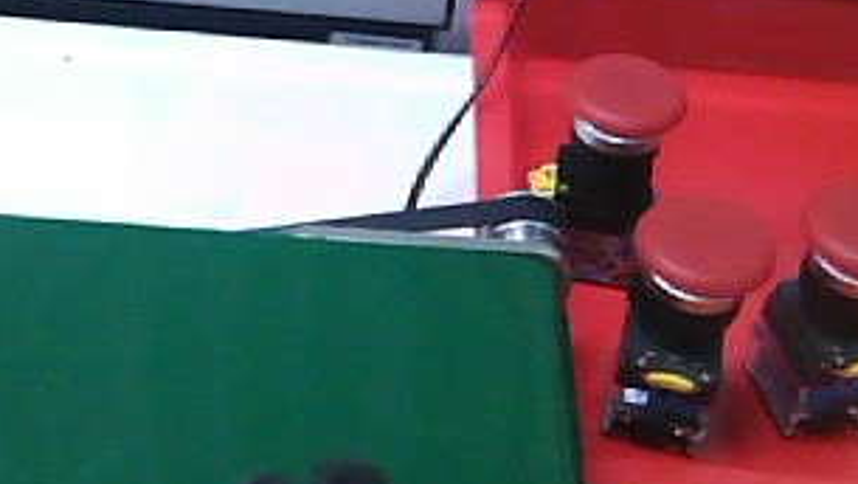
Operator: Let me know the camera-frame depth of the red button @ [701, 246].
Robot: 38.2 centimeters from the camera.
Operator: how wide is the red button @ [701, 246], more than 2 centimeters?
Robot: Yep.
